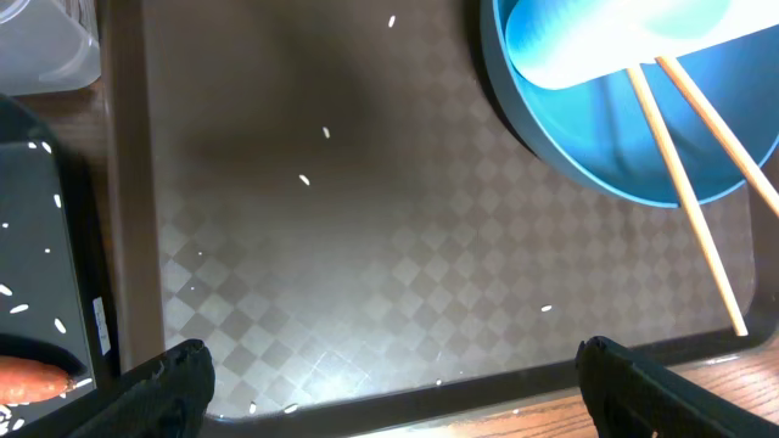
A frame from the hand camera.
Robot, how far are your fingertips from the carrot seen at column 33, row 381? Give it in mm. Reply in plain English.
Measured from the fingertips, the carrot seen at column 33, row 381 is 160 mm away.
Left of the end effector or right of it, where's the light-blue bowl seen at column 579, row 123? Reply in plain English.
To reach the light-blue bowl seen at column 579, row 123, the hand has to go right.
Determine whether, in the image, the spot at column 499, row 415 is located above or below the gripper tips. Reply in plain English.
In the image, the spot at column 499, row 415 is below the gripper tips.
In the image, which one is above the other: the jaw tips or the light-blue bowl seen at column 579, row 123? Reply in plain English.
In the image, the light-blue bowl seen at column 579, row 123 is above the jaw tips.
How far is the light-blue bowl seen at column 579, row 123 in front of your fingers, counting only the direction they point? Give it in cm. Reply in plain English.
Depth-wise, along the approach, the light-blue bowl seen at column 579, row 123 lies in front of the fingers by 17.6 cm.
